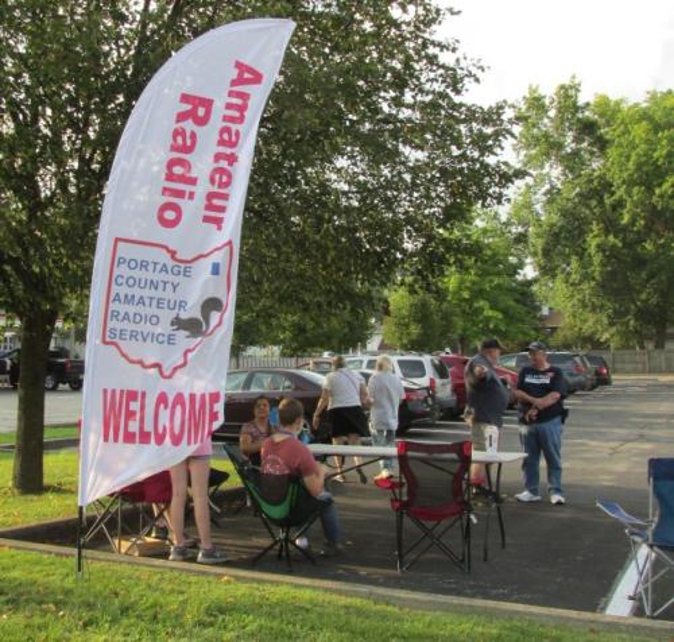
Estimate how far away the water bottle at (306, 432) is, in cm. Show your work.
Edge pixels: (303, 422), (309, 443)
Real span: about 28.3 cm
Span in pixels = sqrt((309 - 303)^2 + (443 - 422)^2) = 22 px
Focal length: about 860 px
Distance = focal length * real span / span in pixels = 860 * 28.3 / 22 = 1106.3 cm
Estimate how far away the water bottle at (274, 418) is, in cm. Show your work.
Edge pixels: (274, 406), (274, 428)
Real span: about 28.5 cm
Span in pixels = 428 - 406 = 22 px
Distance = focal length * real span / span in pixels = 860 * 28.5 / 22 = 1114.1 cm
